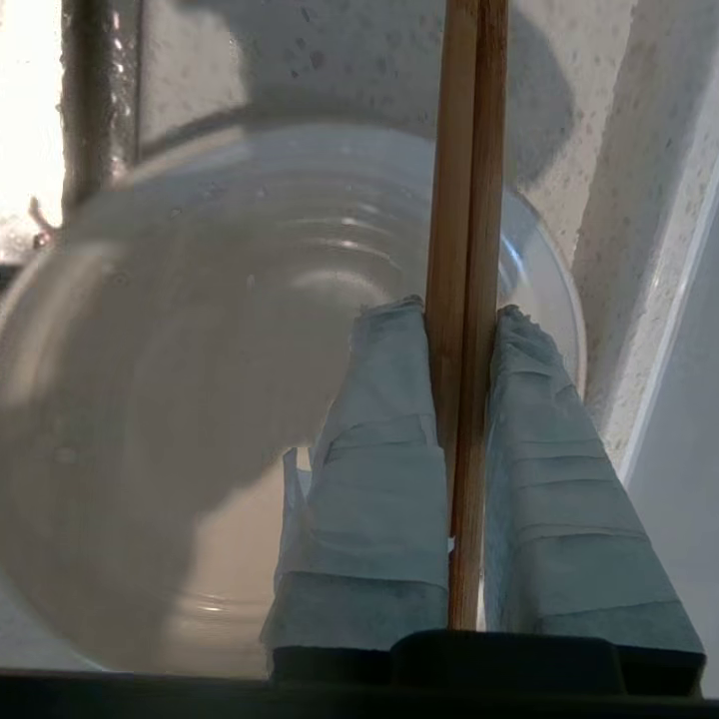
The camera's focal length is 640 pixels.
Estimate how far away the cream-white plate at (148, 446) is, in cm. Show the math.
Actual size ≈ 16.9 cm
Edges: (67, 642), (282, 127)
Size in pixels = √((282 - 67)² + (642 - 127)²) = 558 px
Distance from the camera = focal length · actual size / size in pixels = 640 · 16.9 / 558 = 19.4 cm
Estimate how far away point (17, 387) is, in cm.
17.1
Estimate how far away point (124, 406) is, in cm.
20.2
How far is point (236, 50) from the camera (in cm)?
18.4
